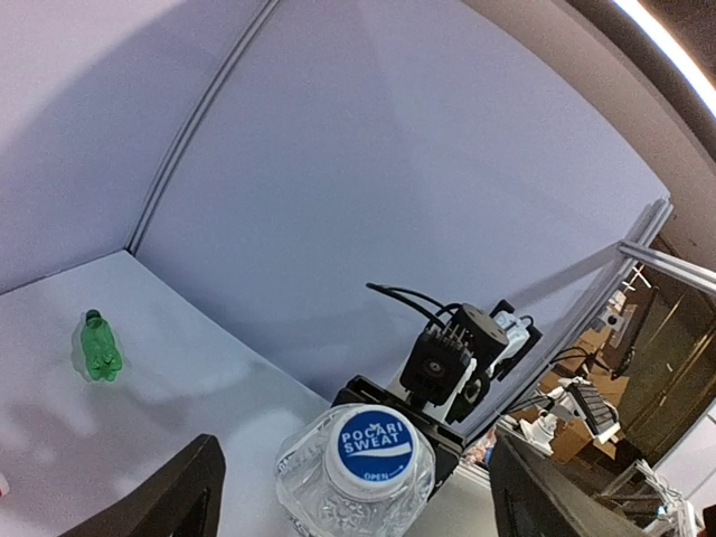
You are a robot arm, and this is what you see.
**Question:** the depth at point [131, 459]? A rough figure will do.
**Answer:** 43 cm.

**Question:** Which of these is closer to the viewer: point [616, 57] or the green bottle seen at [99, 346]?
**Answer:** The green bottle seen at [99, 346].

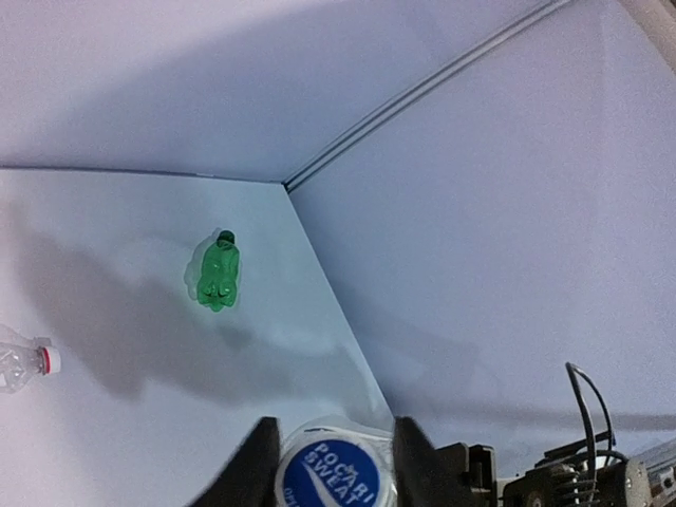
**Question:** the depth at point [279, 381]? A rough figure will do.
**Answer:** 58 cm.

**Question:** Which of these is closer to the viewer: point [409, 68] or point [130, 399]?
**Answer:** Point [130, 399].

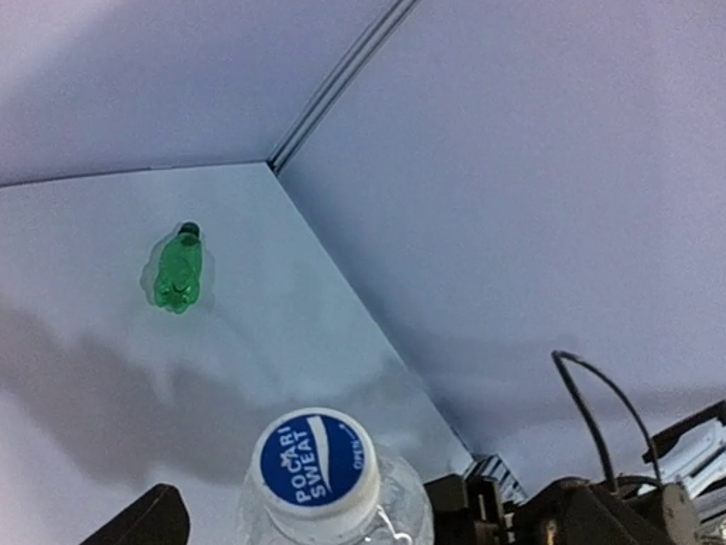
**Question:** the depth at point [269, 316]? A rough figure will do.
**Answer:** 72 cm.

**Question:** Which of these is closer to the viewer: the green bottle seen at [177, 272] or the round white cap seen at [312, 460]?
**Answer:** The round white cap.

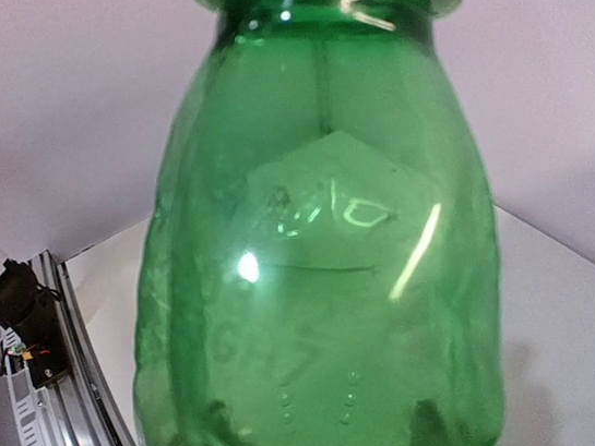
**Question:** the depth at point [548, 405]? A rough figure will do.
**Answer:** 34 cm.

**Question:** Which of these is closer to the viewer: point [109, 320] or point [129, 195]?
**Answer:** Point [109, 320].

